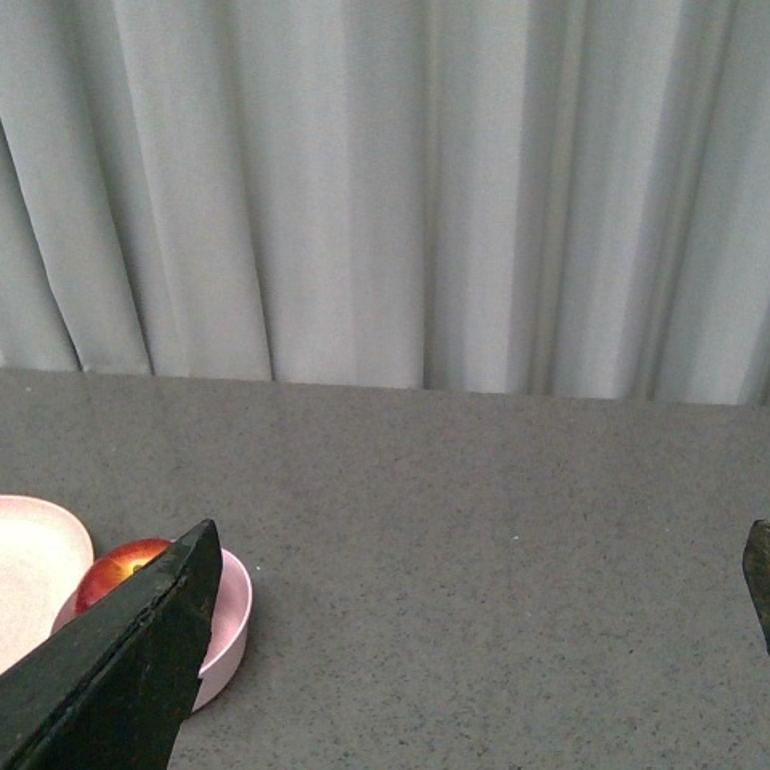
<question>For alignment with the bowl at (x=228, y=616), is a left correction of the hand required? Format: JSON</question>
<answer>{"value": true}</answer>
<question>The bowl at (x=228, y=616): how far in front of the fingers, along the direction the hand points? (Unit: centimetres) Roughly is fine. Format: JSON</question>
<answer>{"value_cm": 22}</answer>
